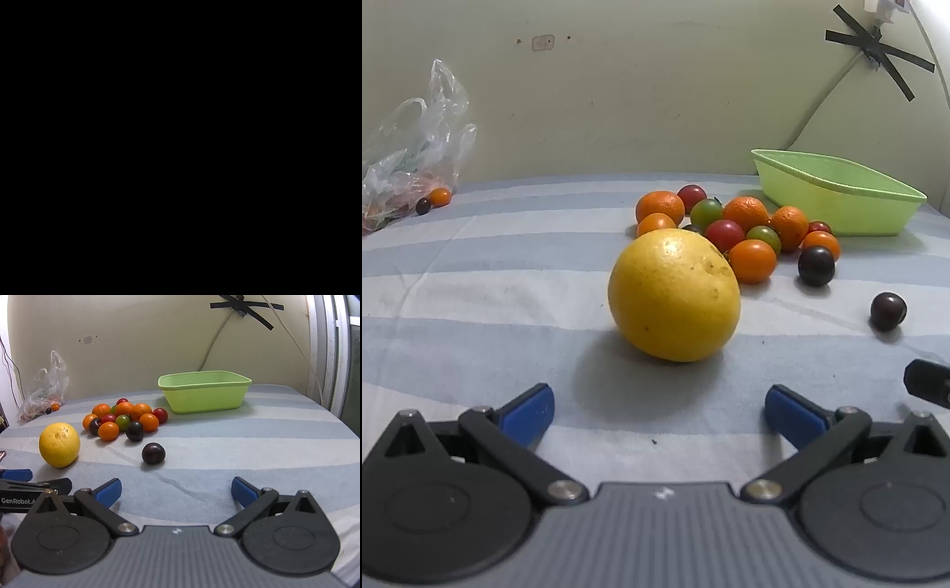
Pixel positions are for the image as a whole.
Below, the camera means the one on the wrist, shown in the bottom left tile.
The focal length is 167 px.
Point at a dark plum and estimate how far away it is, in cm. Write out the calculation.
Location: (153, 453)
Edge pixels: (141, 455), (165, 452)
Apparent span = √((165 − 141)² + (455 − 452)²) = 24 px
True span ≈ 2.7 cm
Depth = focal length × true span ÷ apparent span = 167 × 2.7 ÷ 24 = 18.8 cm
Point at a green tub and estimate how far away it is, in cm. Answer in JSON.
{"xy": [204, 394], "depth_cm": 26.3}
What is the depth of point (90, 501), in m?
0.073
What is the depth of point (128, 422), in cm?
26.0
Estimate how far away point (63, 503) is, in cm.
6.5
